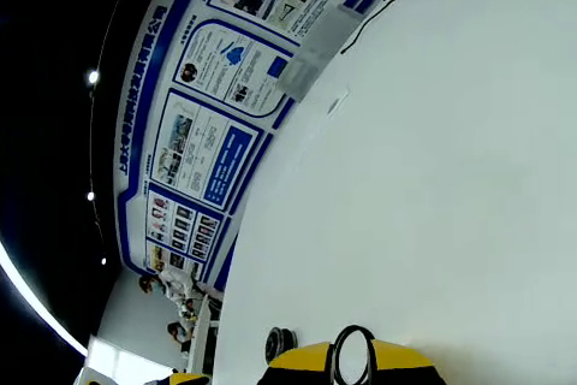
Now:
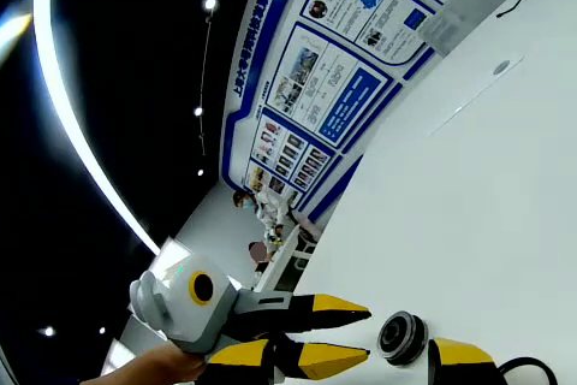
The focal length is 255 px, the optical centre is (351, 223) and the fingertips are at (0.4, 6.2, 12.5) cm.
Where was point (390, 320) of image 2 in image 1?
[268, 337]
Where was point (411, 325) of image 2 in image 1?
[280, 336]
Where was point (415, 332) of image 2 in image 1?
[284, 339]
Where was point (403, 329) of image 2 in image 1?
[276, 339]
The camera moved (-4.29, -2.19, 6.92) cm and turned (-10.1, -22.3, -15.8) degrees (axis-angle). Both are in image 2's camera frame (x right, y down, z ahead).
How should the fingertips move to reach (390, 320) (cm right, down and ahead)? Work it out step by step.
Match in image 1: (268, 337)
Lens distortion: too large to triangulate
Depth by eye ≈ 20.0 cm
Right of the camera ≈ 3.2 cm
Down from the camera ≈ 8.1 cm
Offset = (right, down, depth) - fingertips = (3.2, 8.1, 20.0) - (0.4, 6.2, 12.5) = (2.8, 1.9, 7.5) cm
If I closed now, would that point be between the fingertips? no
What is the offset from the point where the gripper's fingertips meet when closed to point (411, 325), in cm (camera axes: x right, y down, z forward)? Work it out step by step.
Match in image 1: (280, 336)
Lens distortion: noticeable, but triangulation still works here
Without the rotation = (280, 336) rotated by (10.1, 22.3, 15.8) degrees = (362, 274)
Parallax in y = 274 - 325 = -51 px
Pixels from centre = 274 - 223 = 51 px
Depth = (focal length * move down - pixels from centre * move ahead) / parallax = (255 * (-2.19) - 51 * 6.92) / (-51) = (-558.45 - 352.92) / (-51) = -911.37 / (-51) = 17.9 cm
Right of the camera ≈ 4.6 cm
Down from the camera ≈ 7.7 cm
Offset = (right, down, depth) - fingertips = (4.6, 7.7, 17.9) - (0.4, 6.2, 12.5) = (4.2, 1.5, 5.4) cm
If I closed now, would that point be between the fingertips? no
